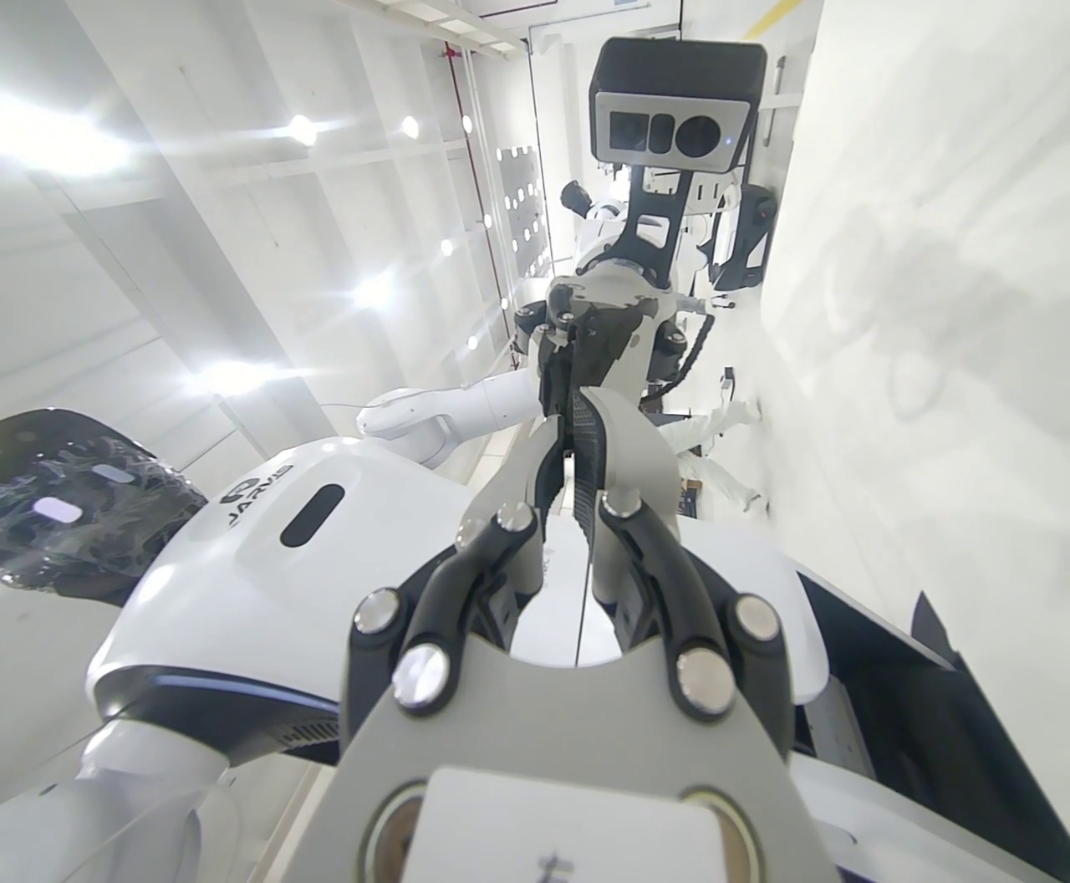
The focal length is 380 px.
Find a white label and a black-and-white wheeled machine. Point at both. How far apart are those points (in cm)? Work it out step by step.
White label: at (485, 826), depth ~ 4.4 cm
Black-and-white wheeled machine: at (339, 608), depth ~ 30.5 cm
Offset across the image ~ 20.9 cm
Depth offset = 30.5 - 4.4 = 26.1 cm
Straight-line distance = sqrt(offset across the image**2 + depth offset**2) = sqrt(20.9**2 + 26.1**2) = 33.4 cm
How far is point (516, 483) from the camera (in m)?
0.096
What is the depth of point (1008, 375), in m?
0.182
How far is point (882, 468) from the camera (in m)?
0.272
